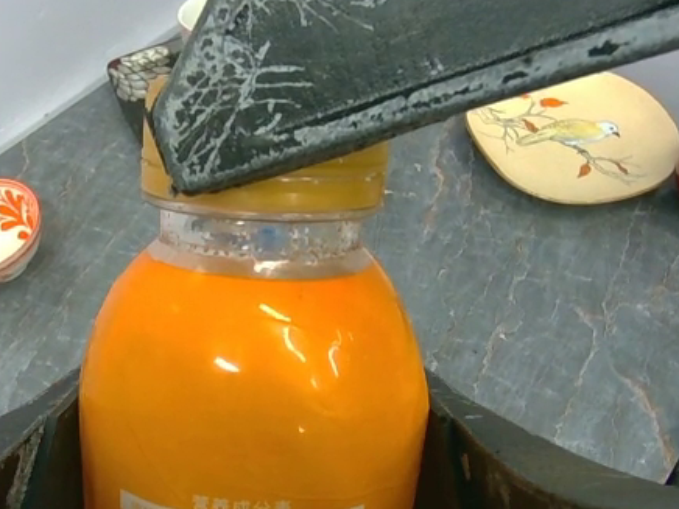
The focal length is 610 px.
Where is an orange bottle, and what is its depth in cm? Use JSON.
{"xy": [256, 385], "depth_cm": 8.5}
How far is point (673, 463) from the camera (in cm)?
44.4
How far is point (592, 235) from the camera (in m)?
0.562
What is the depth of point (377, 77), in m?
0.074
